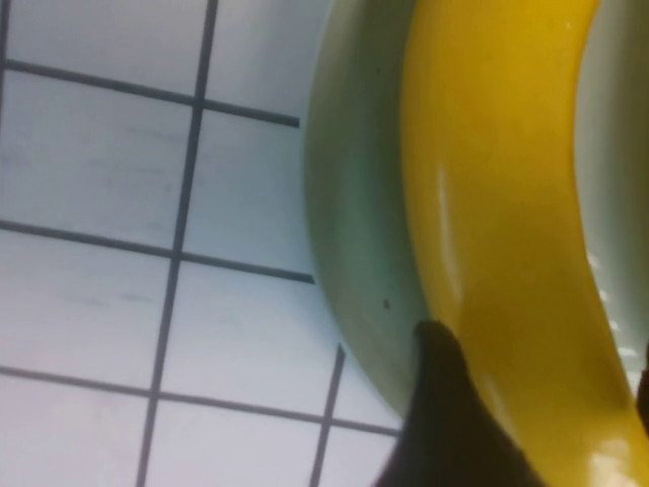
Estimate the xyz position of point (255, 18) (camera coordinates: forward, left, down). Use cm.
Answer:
(15.5, 1.7, -5.9)

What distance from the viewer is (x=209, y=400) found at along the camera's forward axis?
176mm

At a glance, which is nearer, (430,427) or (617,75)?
(430,427)

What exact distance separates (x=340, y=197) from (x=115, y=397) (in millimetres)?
85

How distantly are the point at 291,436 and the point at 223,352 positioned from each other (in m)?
0.032

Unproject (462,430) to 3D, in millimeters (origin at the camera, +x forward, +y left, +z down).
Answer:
(79, -18, 22)

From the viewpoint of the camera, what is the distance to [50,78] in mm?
156

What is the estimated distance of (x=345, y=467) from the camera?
183 mm

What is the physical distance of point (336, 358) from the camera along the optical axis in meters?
0.175

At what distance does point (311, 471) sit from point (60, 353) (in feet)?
0.259

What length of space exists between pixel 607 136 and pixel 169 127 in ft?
0.375

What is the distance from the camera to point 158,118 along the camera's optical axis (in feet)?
0.522

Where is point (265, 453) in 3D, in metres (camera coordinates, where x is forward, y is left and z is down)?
(0.180, 0.017, 0.057)

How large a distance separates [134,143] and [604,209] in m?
0.126

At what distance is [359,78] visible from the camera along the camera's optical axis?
15.2 cm

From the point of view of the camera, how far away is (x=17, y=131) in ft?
0.518

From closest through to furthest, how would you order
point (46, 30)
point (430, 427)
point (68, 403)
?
point (430, 427) < point (46, 30) < point (68, 403)

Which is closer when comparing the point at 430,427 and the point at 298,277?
the point at 430,427

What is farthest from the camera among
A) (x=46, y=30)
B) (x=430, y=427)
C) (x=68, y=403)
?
(x=68, y=403)

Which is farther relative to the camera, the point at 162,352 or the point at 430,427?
the point at 162,352

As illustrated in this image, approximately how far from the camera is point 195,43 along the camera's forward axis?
156 mm

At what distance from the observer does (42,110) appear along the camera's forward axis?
0.157 m

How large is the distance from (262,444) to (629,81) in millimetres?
140
